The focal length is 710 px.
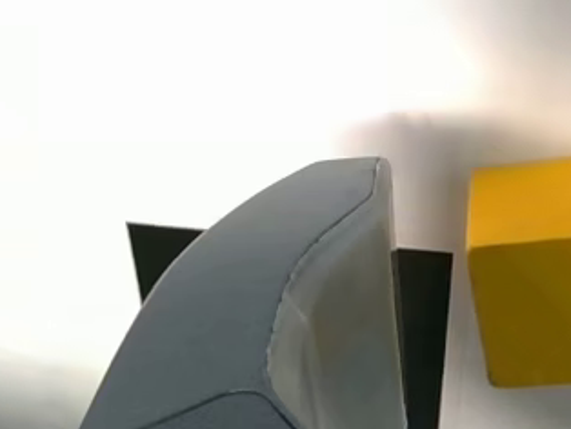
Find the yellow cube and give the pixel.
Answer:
(564, 269)

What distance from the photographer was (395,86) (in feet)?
0.579

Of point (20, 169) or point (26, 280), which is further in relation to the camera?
point (26, 280)

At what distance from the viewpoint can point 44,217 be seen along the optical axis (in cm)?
22.6

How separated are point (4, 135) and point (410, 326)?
0.426 ft

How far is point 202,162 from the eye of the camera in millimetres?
202

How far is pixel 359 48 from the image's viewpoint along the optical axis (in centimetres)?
17.4

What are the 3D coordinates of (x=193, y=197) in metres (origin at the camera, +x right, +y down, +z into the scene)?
(-0.026, -0.005, 0.209)

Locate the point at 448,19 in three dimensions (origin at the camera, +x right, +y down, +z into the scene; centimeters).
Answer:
(3.9, -4.6, 16.5)

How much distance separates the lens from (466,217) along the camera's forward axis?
189mm

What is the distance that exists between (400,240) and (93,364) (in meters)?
0.121

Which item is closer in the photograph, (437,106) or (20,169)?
(437,106)

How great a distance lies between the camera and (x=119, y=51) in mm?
192

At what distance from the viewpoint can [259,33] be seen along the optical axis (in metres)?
0.179

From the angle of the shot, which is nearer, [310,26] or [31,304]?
[310,26]

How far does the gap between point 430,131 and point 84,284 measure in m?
0.123

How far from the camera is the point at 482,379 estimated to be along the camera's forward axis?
0.214 metres

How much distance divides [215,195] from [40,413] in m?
0.125
